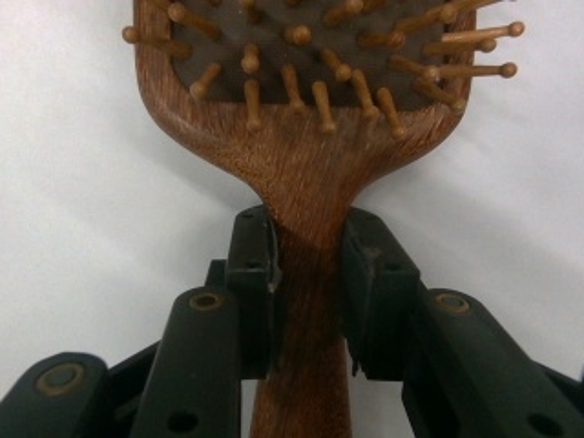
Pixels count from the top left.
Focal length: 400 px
camera range to the point at x=356, y=176 ... 79 mm
lens-to-point at x=362, y=311 distance ... 71 mm
the point at x=303, y=72 distance from the point at x=227, y=152 ... 20 mm
the point at x=187, y=130 depth value ... 73 mm
the point at x=362, y=311 / the point at x=187, y=130 distance ... 46 mm
3D dist the point at x=409, y=329 to the point at x=278, y=221 ... 31 mm
